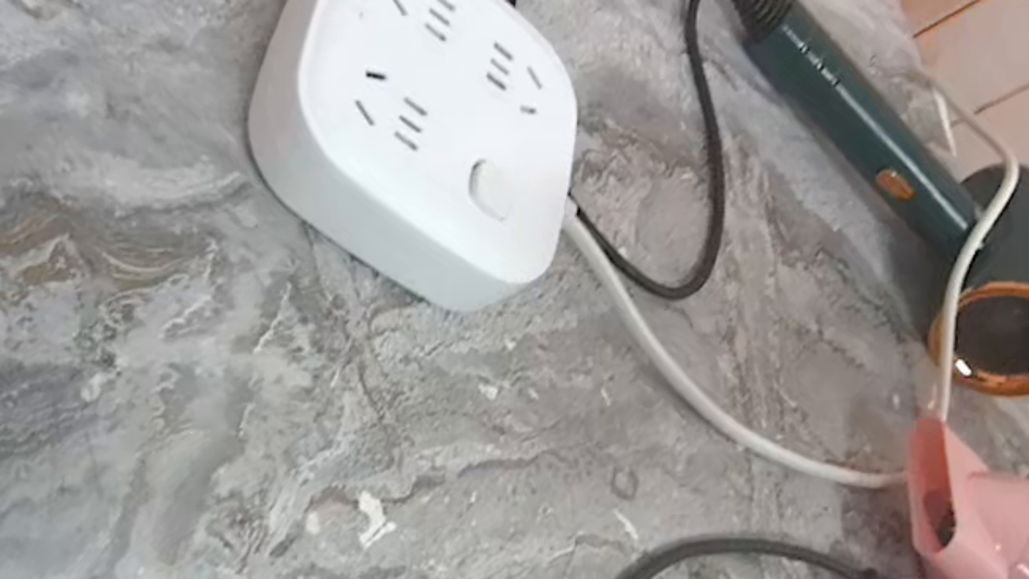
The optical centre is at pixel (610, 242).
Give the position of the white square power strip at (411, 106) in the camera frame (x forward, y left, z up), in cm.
[30.1, 5.0, 4.5]
